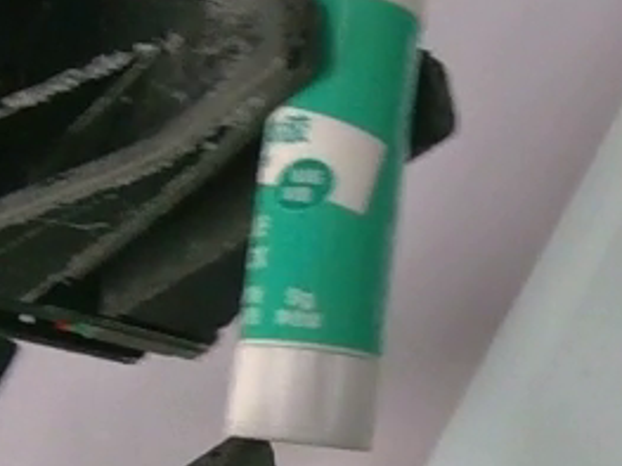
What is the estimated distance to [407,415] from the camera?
74.6cm

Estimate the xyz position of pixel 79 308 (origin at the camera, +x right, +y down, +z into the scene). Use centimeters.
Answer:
(-4.1, 1.4, 19.2)

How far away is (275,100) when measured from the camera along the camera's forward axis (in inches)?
5.51

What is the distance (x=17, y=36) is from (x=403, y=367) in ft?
1.86

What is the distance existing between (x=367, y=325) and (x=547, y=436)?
1.569 feet

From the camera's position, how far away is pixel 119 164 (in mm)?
155

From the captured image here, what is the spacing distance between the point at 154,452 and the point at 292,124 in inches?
24.05

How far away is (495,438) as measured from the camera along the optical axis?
25.06 inches

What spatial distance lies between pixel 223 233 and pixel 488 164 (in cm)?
57.0

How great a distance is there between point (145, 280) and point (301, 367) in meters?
0.06

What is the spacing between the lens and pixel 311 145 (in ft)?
0.45

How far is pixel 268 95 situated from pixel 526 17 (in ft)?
1.98

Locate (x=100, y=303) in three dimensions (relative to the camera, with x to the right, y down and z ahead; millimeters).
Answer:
(-37, 13, 193)

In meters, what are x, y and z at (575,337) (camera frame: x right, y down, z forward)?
(0.162, 0.063, 0.605)

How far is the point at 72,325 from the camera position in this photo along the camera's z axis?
7.75 inches

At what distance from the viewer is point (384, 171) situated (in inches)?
5.46

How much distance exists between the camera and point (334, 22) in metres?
0.14

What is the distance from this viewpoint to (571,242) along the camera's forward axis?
66.6cm
